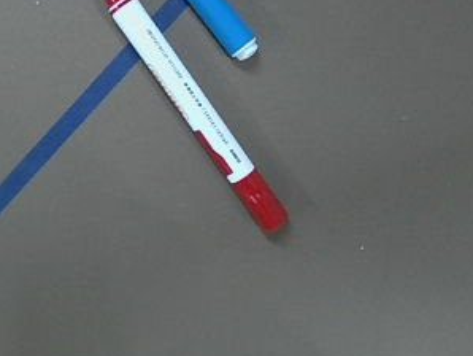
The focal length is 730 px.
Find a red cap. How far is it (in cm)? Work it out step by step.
Location: (251, 188)
Edges: (244, 178), (279, 227)
Size in pixels = sqrt((279 - 244)^2 + (227 - 178)^2) = 60 px
Actual size ≈ 3.1 cm
Depth = focal length * actual size / size in pixels = 730 * 3.1 / 60 = 37.7 cm
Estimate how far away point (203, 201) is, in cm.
38.0
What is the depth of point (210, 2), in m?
0.362
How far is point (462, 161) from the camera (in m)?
0.383
